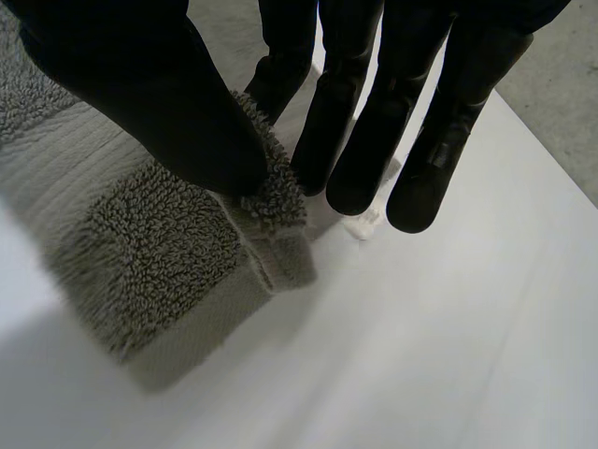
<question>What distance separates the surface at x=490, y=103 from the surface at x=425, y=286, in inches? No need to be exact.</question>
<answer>My estimate is 15in.</answer>
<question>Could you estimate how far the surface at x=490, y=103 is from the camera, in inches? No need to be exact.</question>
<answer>Approximately 21in.</answer>
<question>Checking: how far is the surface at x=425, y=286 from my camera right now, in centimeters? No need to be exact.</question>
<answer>That's 29cm.</answer>
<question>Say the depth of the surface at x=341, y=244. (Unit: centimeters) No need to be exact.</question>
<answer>26cm.</answer>
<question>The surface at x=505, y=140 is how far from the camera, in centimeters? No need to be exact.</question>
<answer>Around 51cm.</answer>
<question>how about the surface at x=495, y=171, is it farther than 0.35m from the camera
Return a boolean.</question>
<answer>True</answer>
